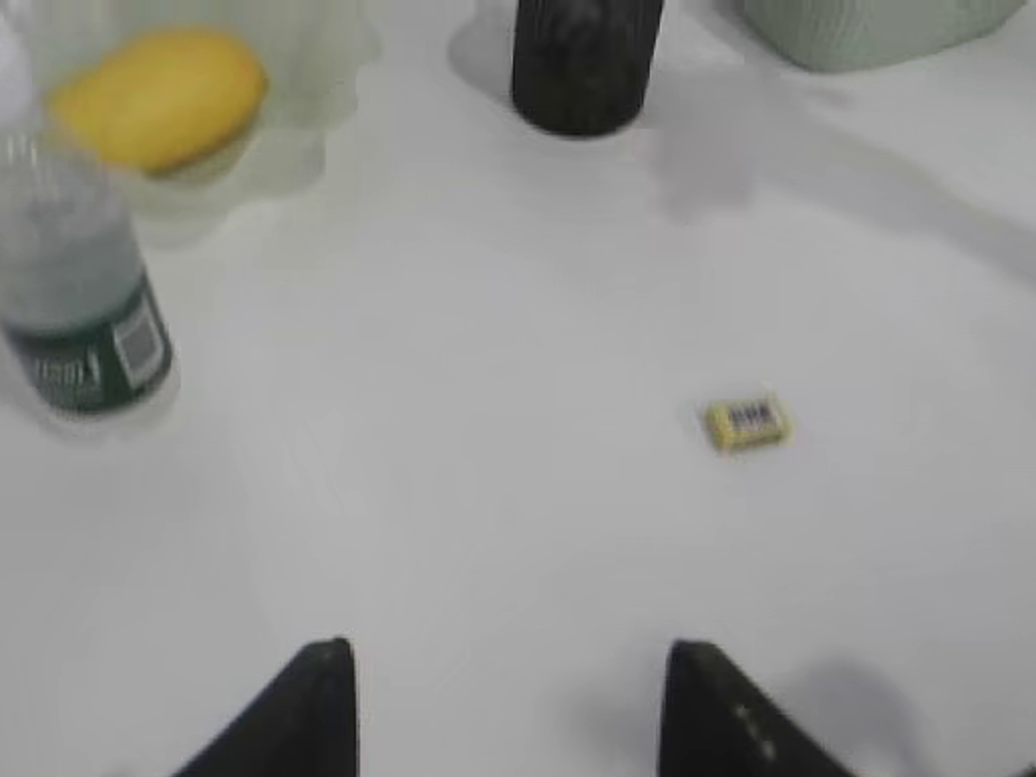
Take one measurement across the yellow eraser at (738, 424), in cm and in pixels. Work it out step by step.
Actual size ≈ 3.4 cm
Endpoints: (708, 430), (785, 415)
Size in the image = √((785 − 708)² + (430 − 415)²) = 78 px
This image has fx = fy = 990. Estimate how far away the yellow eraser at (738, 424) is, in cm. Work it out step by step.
Distance = focal length × actual size / size in the image = 990 × 3.4 / 78 = 43.2 cm
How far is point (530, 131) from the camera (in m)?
0.553
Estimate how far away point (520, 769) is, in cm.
35.5
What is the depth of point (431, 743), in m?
0.358
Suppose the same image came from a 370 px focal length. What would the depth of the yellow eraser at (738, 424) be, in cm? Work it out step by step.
Distance = focal length × actual size / size in the image = 370 × 3.4 / 78 = 16.1 cm
